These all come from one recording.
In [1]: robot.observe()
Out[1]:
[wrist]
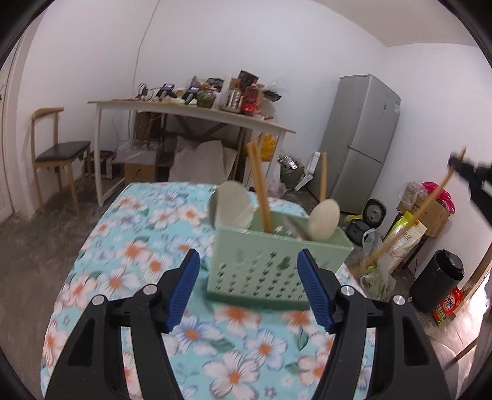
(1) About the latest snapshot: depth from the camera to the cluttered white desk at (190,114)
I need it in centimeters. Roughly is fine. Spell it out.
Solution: eighty-three centimetres
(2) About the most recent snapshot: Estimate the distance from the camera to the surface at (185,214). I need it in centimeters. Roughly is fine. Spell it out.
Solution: thirty-nine centimetres
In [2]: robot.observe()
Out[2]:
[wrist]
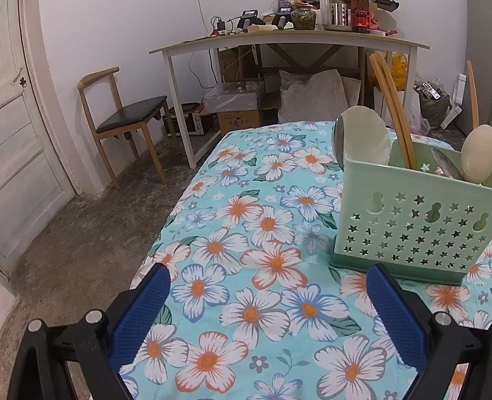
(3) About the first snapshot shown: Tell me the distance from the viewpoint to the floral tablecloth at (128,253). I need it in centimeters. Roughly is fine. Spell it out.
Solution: twenty-six centimetres
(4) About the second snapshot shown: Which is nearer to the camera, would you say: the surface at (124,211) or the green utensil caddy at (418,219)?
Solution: the green utensil caddy at (418,219)
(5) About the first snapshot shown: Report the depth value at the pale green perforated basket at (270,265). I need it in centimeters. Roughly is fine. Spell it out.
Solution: twenty-two centimetres
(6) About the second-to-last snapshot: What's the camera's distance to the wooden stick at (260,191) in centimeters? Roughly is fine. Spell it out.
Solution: twenty-five centimetres
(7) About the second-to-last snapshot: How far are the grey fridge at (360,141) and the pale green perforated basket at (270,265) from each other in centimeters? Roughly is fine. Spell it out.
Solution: one hundred ninety-two centimetres
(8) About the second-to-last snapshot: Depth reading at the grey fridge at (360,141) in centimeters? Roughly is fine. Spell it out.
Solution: one hundred fifty-nine centimetres
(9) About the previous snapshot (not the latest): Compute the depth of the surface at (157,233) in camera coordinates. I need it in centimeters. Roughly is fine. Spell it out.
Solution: thirty-two centimetres
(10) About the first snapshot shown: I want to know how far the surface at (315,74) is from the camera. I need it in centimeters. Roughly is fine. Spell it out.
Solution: one hundred seventy-six centimetres
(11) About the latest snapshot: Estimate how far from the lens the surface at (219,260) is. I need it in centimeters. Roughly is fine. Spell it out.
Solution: twenty-seven centimetres
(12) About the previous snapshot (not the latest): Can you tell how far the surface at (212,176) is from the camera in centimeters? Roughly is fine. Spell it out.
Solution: one hundred forty-nine centimetres
